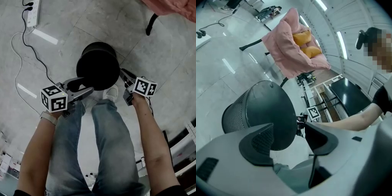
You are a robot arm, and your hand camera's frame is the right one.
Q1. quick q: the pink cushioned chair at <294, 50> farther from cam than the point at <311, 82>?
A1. No.

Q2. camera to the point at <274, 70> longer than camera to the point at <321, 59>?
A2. Yes.

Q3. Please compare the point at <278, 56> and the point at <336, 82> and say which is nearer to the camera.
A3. The point at <278, 56>.

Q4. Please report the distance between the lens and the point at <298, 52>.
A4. 346 mm.

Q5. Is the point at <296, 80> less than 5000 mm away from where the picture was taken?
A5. Yes.

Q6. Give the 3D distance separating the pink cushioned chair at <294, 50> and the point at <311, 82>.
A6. 3541 mm.

